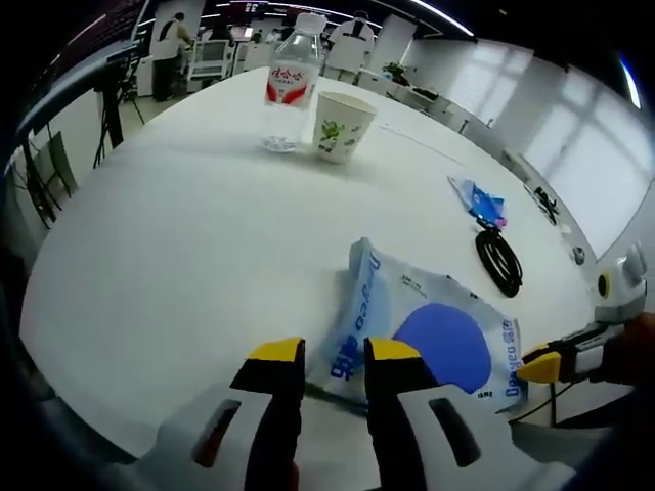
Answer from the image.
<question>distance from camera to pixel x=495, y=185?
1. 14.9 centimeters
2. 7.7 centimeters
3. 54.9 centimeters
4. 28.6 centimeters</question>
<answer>3</answer>
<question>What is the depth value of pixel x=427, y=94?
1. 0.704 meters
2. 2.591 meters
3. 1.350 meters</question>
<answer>2</answer>
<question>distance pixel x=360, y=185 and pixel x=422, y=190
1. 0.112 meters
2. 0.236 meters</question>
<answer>1</answer>
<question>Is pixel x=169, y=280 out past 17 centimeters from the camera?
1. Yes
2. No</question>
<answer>2</answer>
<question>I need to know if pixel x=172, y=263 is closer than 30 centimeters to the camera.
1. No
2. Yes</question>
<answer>2</answer>
